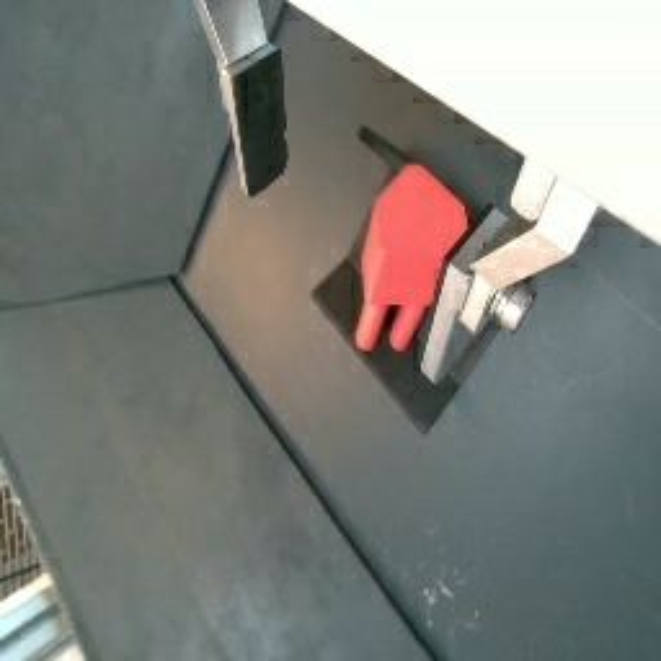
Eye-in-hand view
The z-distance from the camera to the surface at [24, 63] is 34.4 cm.
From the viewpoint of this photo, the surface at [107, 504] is 36.6 cm away.
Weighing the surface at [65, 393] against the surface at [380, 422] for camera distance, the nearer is the surface at [380, 422].
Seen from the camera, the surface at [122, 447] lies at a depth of 38.4 cm.
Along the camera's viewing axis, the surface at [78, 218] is 40.6 cm out.
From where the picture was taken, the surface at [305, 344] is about 37.3 cm away.
